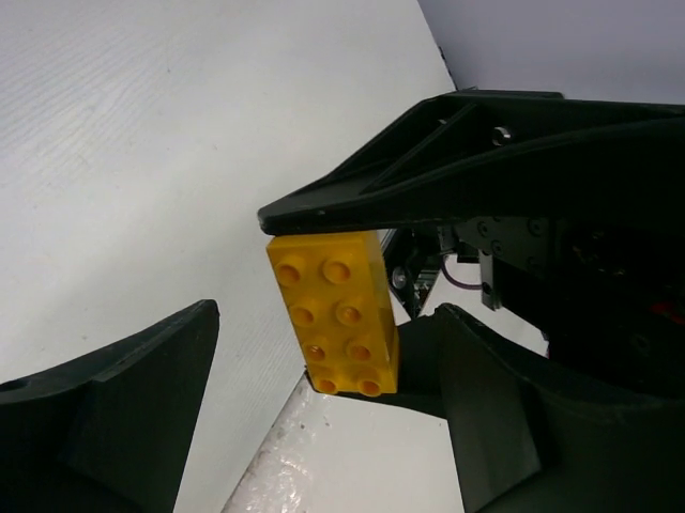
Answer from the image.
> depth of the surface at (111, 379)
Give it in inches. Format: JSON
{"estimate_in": 3.2}
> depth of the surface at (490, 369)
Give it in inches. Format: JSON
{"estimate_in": 3.7}
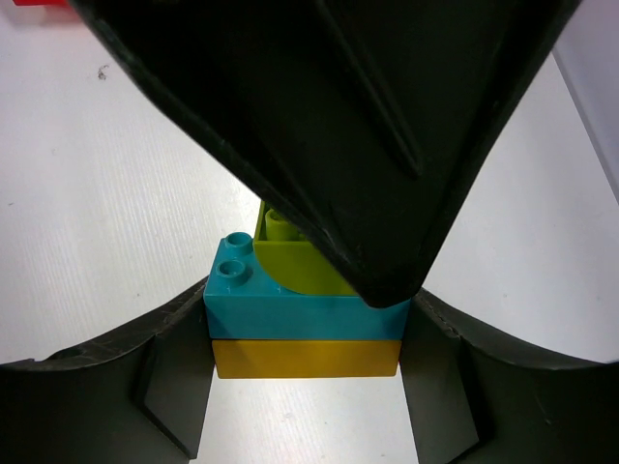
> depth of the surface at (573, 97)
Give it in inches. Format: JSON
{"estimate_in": 20.1}
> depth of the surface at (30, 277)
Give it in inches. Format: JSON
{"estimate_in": 12.3}
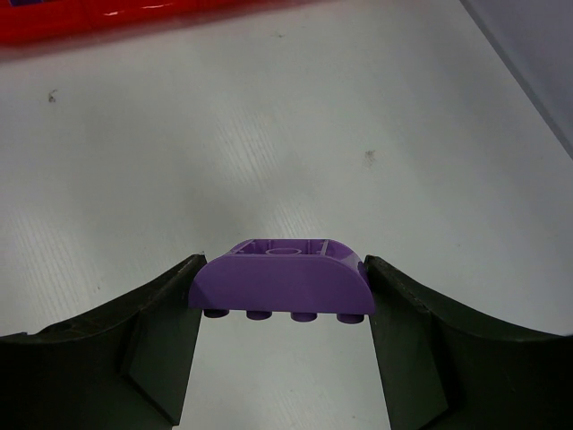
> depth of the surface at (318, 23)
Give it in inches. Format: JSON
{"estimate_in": 18.1}
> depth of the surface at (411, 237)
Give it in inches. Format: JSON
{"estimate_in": 15.2}
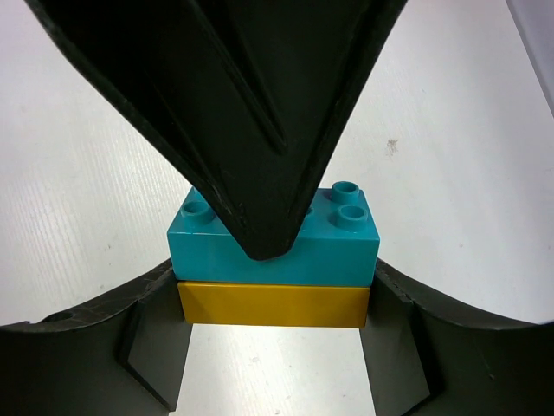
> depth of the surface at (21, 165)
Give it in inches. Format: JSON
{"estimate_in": 11.8}
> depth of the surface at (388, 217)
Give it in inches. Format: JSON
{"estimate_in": 14.7}
